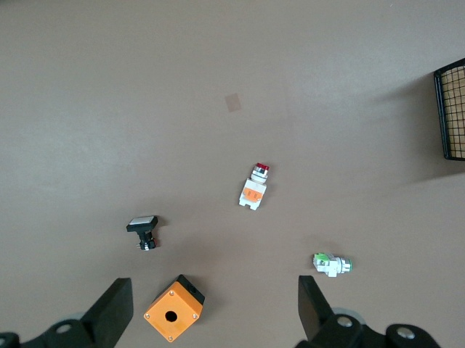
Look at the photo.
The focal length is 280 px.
Operator: Side of the box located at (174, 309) with respect to the end effector: left or right?
Robot: Left
Operator: My hand camera: how far up or down to the box from my aim in mm?
Robot: Down 199 mm
Operator: In the direction the fingers point, how far is the box ahead of the jaws in mm?
Robot: About 313 mm
